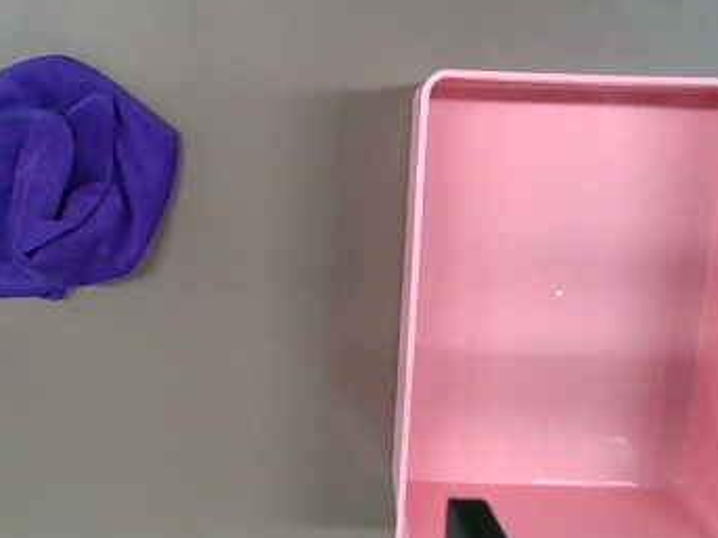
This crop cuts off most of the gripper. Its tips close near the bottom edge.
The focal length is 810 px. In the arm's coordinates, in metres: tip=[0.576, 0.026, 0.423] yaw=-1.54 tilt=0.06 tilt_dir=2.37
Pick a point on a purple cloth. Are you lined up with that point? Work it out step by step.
Purple cloth: at (42, 193)
Going straight down, the gripper lands at: (274, 208)
Offset right in the image ~ -0.155 m
Offset up in the image ~ 0.016 m
Image right, in the arm's axes = (cos(yaw), sin(yaw)) = (cos(-1.54), sin(-1.54)) = (0.031, -1.000)
Image up, in the arm's axes = (-sin(yaw), cos(yaw)) = (1.000, 0.031)
Move = offset right * image right + offset up * image up = -0.155 * (0.031, -1.000) + 0.016 * (1.000, 0.031) = (0.011, 0.155) m
New position = tip + move = (0.576, 0.026) + (0.011, 0.155) = (0.587, 0.181) m
Length of the move = sqrt(0.011**2 + 0.155**2) = 0.155 m
Lined up (within 0.02 m)? 0.155 >= 0.02, so no
